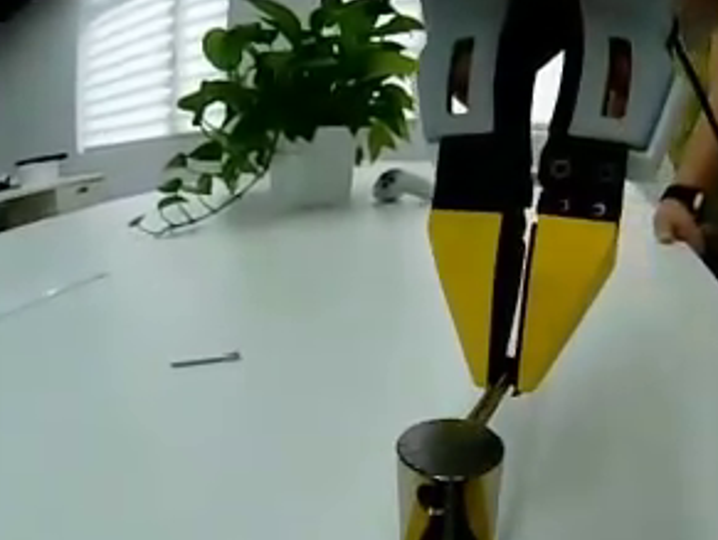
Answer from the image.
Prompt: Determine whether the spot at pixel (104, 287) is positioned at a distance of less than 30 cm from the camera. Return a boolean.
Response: false

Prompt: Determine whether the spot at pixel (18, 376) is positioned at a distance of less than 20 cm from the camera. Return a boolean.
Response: false

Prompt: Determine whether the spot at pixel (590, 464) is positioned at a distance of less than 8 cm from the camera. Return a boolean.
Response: false

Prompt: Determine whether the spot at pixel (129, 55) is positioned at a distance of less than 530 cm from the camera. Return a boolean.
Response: true

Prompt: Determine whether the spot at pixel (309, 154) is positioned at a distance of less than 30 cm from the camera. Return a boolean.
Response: false

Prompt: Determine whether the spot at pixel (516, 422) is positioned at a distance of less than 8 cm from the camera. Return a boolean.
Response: false

